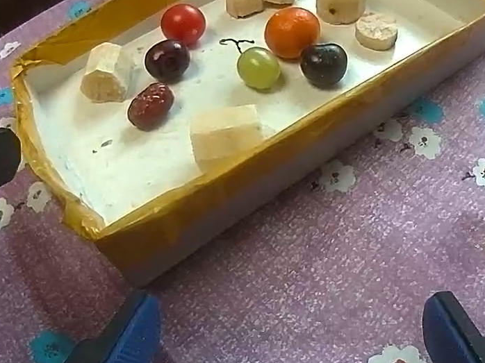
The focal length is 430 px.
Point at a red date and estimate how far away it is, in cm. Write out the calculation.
Position in the image: (150, 106)
Edges: (133, 125), (170, 88)
Apparent size = √((170 - 133)² + (125 - 88)²) = 52 px
Actual size ≈ 3.0 cm
Distance from the camera = focal length × actual size / apparent size = 430 × 3.0 / 52 = 24.8 cm
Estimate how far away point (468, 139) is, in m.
0.225
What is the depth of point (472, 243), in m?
0.187
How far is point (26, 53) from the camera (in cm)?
24.0
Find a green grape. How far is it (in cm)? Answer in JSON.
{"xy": [258, 68], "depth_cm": 24.3}
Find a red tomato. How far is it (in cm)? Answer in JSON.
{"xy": [183, 23], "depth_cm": 26.8}
